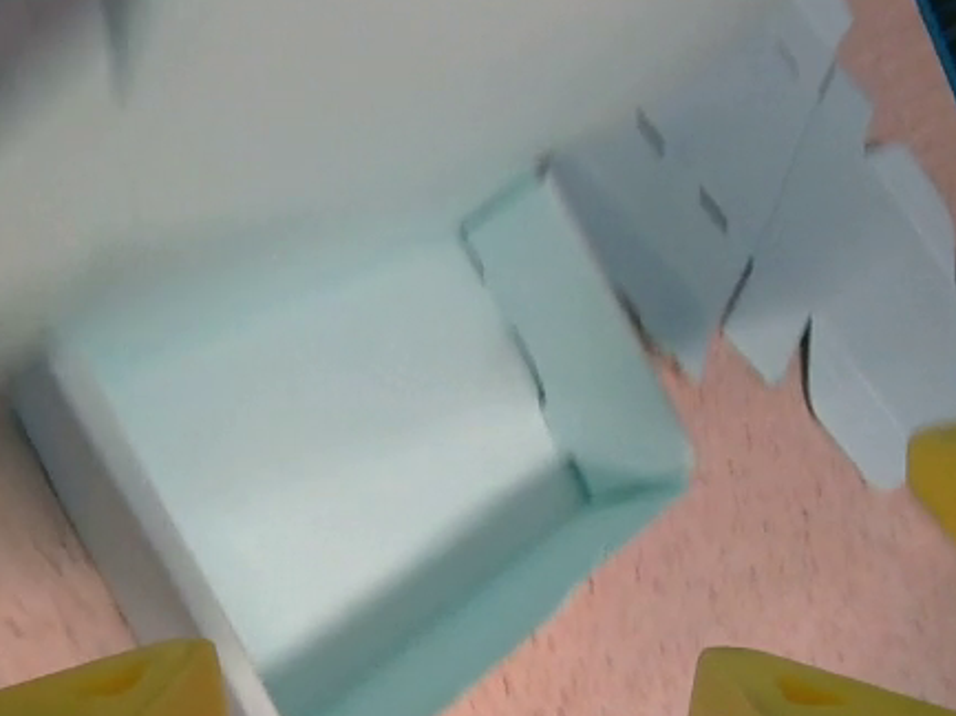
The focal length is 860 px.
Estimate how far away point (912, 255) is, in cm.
46.7
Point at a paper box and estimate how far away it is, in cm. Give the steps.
Pixel: (349, 471)
Edges: (121, 607), (628, 324)
Span in the image = sqrt((628 - 121)^2 + (607 - 324)^2) = 581 px
Real span: about 15.4 cm
Distance = focal length * real span / span in the image = 860 * 15.4 / 581 = 22.8 cm
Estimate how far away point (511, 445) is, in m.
0.270
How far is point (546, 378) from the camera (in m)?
0.278
